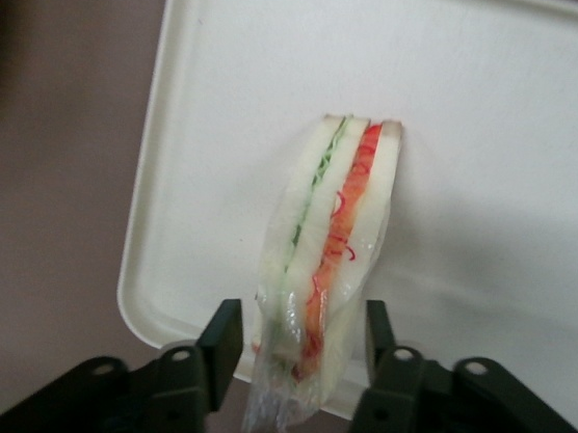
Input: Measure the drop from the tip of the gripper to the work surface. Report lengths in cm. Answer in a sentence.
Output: I'd estimate 9.1 centimeters.
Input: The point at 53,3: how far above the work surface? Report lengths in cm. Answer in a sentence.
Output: Its height is 0.0 centimeters.
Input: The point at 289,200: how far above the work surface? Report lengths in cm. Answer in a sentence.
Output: Its height is 6.2 centimeters.
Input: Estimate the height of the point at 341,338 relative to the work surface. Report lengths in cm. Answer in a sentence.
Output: It's 8.3 centimeters up.
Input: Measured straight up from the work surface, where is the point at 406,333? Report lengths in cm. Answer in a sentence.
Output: Its height is 0.0 centimeters.
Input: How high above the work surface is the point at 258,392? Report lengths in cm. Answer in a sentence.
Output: Its height is 10.1 centimeters.
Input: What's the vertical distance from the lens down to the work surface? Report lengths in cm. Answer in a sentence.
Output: The camera is at 23.9 centimeters.
